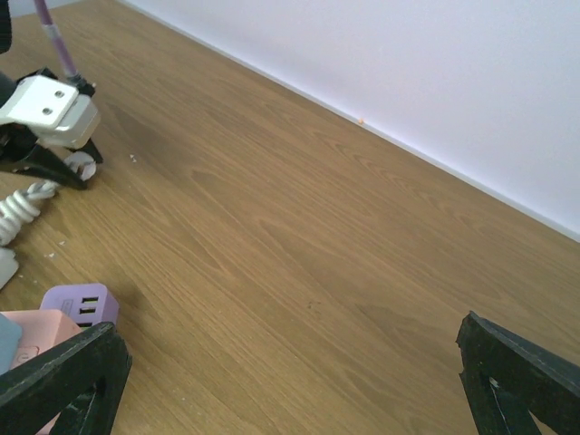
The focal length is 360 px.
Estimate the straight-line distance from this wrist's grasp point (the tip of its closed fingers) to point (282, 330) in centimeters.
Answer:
22.6

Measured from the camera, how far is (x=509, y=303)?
1.140 ft

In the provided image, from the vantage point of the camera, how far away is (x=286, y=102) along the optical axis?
53.4cm

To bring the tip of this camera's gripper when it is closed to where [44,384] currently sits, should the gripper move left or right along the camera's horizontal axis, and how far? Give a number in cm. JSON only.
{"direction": "left", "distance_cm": 4.7}

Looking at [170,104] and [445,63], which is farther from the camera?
[170,104]

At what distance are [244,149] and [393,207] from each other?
201 millimetres

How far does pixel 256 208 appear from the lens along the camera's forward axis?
1.304 feet

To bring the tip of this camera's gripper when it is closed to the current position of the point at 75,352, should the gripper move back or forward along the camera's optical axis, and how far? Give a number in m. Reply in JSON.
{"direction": "back", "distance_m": 0.021}

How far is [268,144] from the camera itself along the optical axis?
1.540ft

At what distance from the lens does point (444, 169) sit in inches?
19.39

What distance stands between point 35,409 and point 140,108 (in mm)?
501

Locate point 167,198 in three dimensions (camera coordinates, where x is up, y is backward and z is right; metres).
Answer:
(0.023, -0.397, -0.139)

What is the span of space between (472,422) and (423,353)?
0.060 meters

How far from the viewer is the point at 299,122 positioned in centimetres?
50.5

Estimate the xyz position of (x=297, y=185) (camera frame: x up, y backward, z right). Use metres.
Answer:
(0.040, -0.426, 0.008)

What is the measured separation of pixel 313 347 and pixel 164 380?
12.3cm

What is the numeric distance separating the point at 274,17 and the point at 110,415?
56.2 centimetres

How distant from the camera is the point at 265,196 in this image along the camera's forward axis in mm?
411

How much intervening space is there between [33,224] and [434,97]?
480 mm

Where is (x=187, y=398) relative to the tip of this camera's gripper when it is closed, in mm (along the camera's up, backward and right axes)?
(-105, -175, -81)

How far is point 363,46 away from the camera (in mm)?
464

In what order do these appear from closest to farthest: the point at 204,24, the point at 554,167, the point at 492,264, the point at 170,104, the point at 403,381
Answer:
the point at 403,381
the point at 492,264
the point at 554,167
the point at 170,104
the point at 204,24

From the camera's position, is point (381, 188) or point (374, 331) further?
point (381, 188)

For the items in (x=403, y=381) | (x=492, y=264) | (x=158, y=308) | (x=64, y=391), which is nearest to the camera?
(x=64, y=391)

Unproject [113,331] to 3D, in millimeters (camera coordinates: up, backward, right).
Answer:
(-29, -91, -46)

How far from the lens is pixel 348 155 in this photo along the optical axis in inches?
18.45

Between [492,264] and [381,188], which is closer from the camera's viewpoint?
[492,264]
